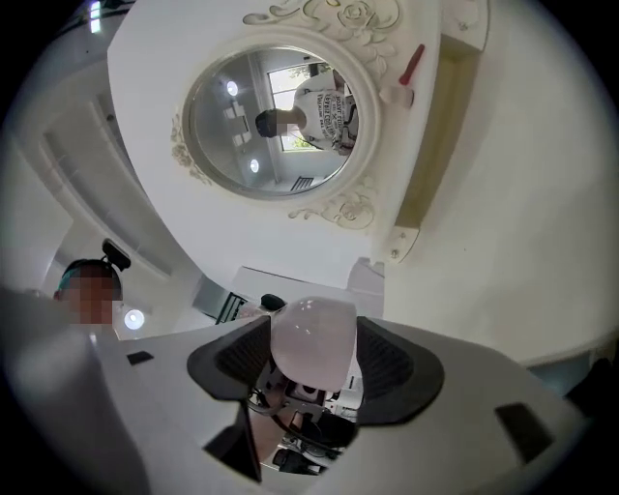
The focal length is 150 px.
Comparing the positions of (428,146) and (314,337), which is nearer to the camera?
(314,337)

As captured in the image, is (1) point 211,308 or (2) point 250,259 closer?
(2) point 250,259

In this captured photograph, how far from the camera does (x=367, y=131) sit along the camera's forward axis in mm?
270

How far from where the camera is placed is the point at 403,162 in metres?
0.244

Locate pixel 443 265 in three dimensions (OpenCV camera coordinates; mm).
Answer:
(252, 36, 223)

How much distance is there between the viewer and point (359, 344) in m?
0.083

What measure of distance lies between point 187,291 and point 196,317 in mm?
915

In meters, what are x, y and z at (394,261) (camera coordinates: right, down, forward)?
(0.263, 0.048, 0.430)

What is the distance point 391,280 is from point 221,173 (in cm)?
81.4

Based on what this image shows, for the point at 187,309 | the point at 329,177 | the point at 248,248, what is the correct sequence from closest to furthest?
the point at 329,177, the point at 248,248, the point at 187,309

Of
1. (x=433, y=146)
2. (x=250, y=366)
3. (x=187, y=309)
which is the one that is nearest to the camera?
(x=250, y=366)

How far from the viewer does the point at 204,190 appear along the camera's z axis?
1.958 feet

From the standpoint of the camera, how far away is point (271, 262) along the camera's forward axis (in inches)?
42.55

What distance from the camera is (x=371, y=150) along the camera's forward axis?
0.992ft

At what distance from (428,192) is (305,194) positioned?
367mm

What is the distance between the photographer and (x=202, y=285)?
156.97 inches

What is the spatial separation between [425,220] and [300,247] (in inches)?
23.34

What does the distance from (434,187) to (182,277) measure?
5.981 meters

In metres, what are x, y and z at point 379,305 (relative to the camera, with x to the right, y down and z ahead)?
(0.465, 0.401, 0.909)

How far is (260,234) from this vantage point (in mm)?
790

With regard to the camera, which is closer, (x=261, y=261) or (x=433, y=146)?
(x=433, y=146)

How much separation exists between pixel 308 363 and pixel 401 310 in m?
0.386

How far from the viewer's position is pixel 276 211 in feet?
1.961
